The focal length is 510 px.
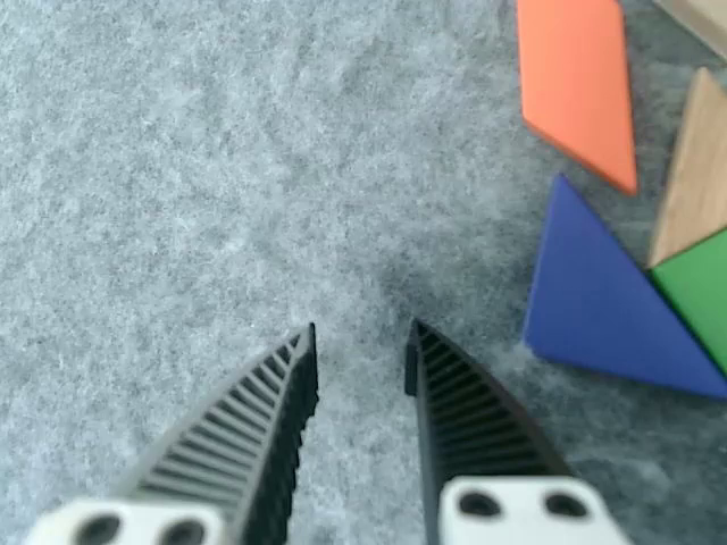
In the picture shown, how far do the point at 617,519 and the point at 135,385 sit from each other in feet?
0.498

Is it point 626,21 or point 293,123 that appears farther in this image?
point 293,123

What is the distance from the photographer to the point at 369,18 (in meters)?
0.161

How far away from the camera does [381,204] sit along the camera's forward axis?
0.153m

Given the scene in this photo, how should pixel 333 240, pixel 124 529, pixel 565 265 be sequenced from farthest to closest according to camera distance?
1. pixel 333 240
2. pixel 565 265
3. pixel 124 529

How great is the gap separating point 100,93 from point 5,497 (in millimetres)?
160

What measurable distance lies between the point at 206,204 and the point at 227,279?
28 mm

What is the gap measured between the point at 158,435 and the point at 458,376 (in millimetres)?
114

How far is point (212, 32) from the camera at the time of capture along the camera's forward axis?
18.3 cm

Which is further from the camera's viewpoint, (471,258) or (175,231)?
(175,231)

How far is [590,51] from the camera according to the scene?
5.15 inches

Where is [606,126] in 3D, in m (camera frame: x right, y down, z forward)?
(0.060, -0.037, 0.128)

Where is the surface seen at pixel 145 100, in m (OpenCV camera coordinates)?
(-0.080, -0.065, 0.190)

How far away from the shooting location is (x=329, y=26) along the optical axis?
16.6 cm

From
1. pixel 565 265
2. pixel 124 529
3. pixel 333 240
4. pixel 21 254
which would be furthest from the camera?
pixel 21 254

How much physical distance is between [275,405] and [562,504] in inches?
2.13

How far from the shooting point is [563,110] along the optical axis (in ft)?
0.432

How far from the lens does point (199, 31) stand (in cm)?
18.5

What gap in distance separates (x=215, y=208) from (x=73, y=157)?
72mm

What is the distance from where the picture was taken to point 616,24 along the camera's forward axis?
0.129 meters

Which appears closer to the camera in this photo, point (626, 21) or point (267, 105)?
point (626, 21)

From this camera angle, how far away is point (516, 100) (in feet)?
0.465

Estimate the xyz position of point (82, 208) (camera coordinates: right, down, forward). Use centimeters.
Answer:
(-10.7, -2.6, 19.6)
